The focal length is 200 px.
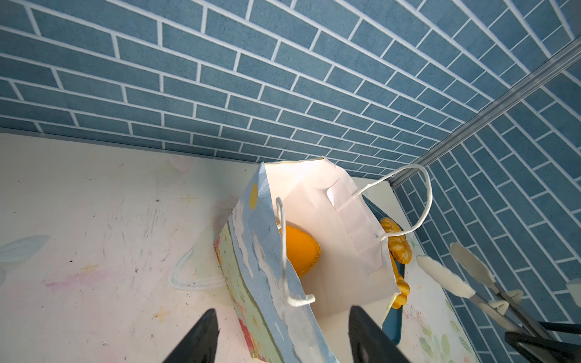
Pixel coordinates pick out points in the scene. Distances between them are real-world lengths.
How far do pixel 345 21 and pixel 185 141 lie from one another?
0.41 meters

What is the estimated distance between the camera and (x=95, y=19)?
294 mm

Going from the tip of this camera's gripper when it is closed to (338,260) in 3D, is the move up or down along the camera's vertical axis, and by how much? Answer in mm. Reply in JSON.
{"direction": "down", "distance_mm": 38}

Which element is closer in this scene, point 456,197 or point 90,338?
point 90,338

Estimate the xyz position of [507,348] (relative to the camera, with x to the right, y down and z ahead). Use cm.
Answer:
(66.5, 41.1, 60.0)

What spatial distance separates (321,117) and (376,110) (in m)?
0.16

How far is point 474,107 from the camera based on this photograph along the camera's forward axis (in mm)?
633

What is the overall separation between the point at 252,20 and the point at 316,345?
1.385 ft

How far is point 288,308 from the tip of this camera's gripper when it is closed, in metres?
0.12

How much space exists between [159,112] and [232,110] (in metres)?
0.15

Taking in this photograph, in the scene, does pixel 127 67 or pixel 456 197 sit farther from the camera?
pixel 456 197

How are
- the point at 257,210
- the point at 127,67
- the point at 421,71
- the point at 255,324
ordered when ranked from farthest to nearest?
the point at 421,71 → the point at 127,67 → the point at 255,324 → the point at 257,210

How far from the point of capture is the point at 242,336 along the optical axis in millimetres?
377

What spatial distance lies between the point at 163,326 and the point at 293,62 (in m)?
0.50

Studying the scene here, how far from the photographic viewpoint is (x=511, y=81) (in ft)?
1.88

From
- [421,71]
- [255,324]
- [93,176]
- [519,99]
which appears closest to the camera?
[255,324]

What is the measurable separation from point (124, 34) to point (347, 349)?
1.688 ft

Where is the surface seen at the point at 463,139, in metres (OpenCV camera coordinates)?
(0.634, -0.193, 0.717)

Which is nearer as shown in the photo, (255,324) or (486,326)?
(255,324)

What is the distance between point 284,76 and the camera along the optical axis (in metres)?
0.42

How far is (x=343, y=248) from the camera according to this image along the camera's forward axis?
303 millimetres

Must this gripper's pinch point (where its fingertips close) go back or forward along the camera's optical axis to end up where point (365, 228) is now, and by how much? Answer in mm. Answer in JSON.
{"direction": "forward", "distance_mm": 179}

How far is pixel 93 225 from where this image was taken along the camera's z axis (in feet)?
1.22

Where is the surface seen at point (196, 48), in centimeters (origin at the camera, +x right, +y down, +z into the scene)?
(-14.7, -23.7, 34.6)

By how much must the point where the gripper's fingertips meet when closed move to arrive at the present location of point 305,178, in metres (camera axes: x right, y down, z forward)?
(0.032, -0.076, 0.193)

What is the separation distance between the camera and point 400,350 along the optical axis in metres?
0.51

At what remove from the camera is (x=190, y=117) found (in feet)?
1.49
